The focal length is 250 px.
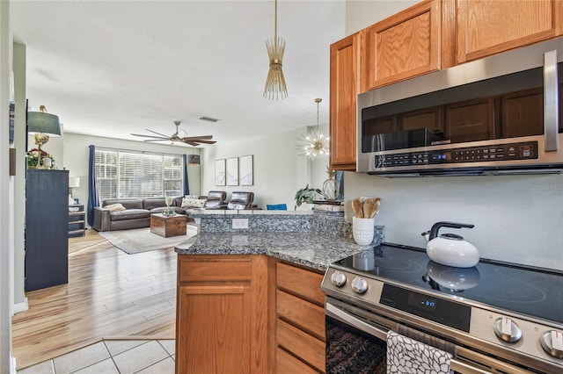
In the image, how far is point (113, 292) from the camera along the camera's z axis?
286 centimetres

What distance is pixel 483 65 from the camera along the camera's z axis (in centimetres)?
106

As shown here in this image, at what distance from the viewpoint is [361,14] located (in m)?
1.78

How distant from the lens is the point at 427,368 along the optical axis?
30.7 inches

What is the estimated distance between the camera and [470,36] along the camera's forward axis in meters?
1.14

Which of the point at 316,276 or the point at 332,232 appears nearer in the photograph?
the point at 316,276

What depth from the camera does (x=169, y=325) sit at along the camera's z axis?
224 cm

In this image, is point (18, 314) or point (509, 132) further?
point (18, 314)

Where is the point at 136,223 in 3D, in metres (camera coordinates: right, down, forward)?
(-3.75, 0.95, 6.60)

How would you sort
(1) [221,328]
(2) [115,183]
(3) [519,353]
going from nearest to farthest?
(3) [519,353]
(1) [221,328]
(2) [115,183]

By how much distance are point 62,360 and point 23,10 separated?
271 centimetres

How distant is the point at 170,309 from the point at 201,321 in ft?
4.42

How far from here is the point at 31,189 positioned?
2887mm

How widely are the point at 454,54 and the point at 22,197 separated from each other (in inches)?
146

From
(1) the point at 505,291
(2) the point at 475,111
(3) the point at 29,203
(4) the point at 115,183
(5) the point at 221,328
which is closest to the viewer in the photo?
(1) the point at 505,291

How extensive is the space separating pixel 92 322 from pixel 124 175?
21.1ft

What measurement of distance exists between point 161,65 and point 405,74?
9.07 feet

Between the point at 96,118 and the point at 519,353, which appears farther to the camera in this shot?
the point at 96,118

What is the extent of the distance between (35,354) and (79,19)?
2.67 metres

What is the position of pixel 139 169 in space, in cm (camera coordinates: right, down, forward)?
(-446, -54, 800)

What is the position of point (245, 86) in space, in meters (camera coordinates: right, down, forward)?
(-0.51, -1.43, 3.61)

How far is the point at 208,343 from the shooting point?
142cm

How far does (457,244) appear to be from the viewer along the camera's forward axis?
3.69 feet
